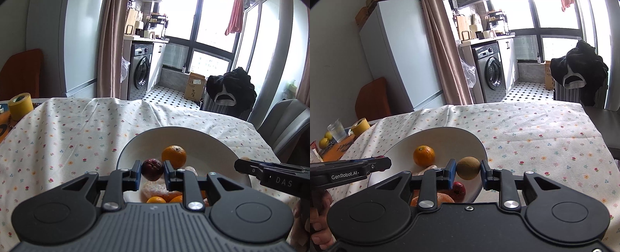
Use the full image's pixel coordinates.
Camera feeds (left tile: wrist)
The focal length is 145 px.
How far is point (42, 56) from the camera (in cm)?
62.6
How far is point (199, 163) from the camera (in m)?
0.240
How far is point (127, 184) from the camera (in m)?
0.094
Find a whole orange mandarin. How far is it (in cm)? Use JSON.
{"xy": [173, 156], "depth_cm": 21.2}
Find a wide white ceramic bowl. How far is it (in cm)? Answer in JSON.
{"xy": [205, 139], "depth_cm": 25.8}
